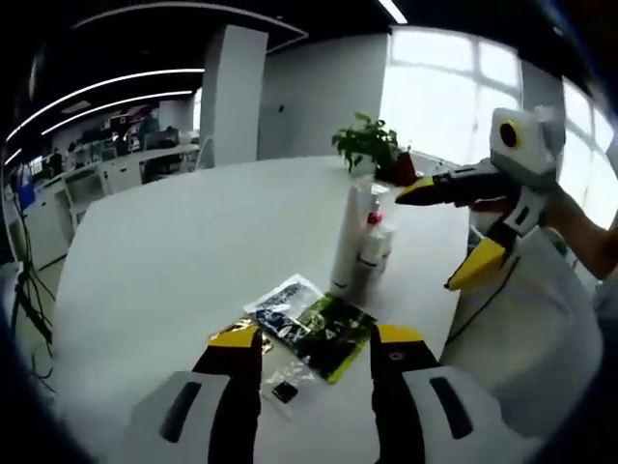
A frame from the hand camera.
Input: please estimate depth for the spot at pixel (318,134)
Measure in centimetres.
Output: 283.0cm
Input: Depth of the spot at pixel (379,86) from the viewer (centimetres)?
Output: 199.8cm
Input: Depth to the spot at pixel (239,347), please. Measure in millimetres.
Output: 80mm
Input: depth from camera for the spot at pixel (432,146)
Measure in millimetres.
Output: 1903mm
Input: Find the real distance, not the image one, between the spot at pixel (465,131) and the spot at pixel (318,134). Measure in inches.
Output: 81.2in
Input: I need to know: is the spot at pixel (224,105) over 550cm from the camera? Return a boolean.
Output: false
